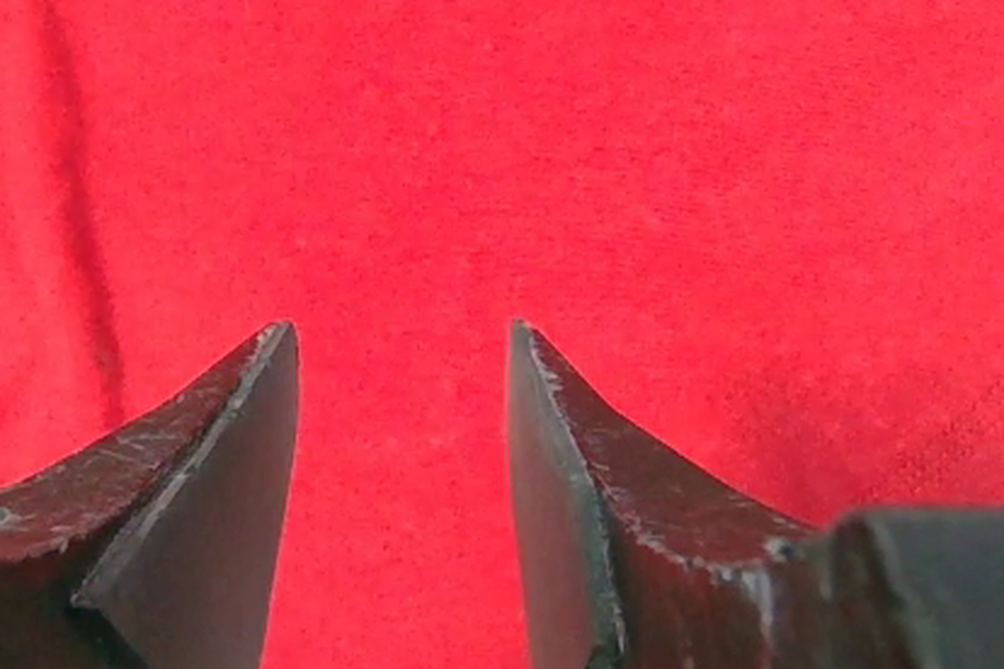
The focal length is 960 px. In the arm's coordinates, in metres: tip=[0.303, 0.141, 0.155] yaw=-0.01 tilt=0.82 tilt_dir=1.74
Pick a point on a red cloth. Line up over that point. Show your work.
Red cloth: pixel (706, 15)
Spot straight below the gripper: (510, 259)
Offset right in the image ≈ 0.056 m
Offset up in the image ≈ 0.072 m
Image right, in the arm's axes = (cos(yaw), sin(yaw)) = (cos(-0.01), sin(-0.01)) = (1.000, -0.010)
Image up, in the arm's axes = (-sin(yaw), cos(yaw)) = (0.010, 1.000)
Move = offset right · image right + offset up · image up = 0.056 · (1.000, -0.010) + 0.072 · (0.010, 1.000) = (0.057, 0.071) m
New position = tip + move = (0.303, 0.141) + (0.057, 0.071) = (0.360, 0.212) m
Distance to move = √(0.057² + 0.071²) = 0.091 m
Lined up to begin with (within 0.02 m)? 0.091 ≥ 0.02, so no
